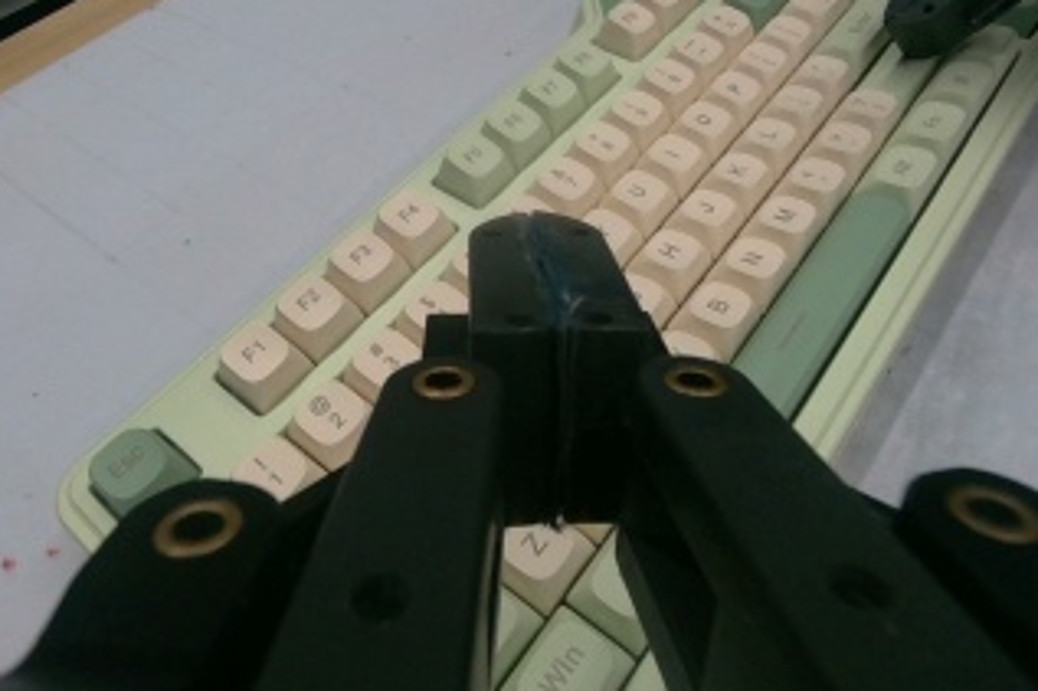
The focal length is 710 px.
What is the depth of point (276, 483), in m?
0.16
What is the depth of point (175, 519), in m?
0.06
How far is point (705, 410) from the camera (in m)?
0.07
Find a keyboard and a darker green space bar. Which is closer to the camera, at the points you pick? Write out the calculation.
Keyboard: pixel (774, 155), depth ≈ 20.8 cm
Darker green space bar: pixel (794, 345), depth ≈ 16.9 cm
Depths: 16.9 < 20.8
Answer: darker green space bar
